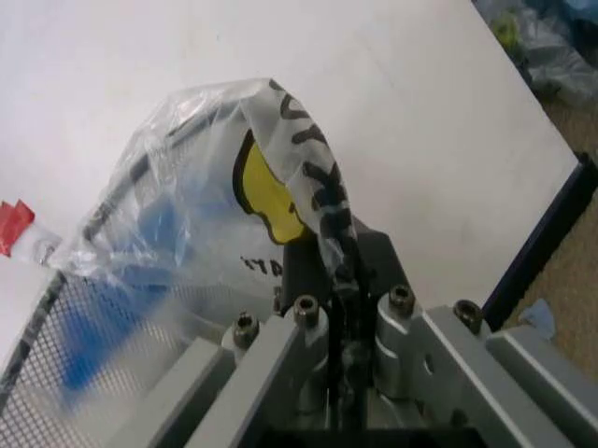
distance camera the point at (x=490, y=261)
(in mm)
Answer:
around 468 millimetres
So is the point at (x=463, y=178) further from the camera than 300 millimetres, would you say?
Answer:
yes
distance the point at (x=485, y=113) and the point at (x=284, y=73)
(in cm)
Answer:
around 28.6 centimetres
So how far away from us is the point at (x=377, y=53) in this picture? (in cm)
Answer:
around 37.1 centimetres
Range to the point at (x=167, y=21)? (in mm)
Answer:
around 320 millimetres
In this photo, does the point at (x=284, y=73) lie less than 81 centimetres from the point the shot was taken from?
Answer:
yes
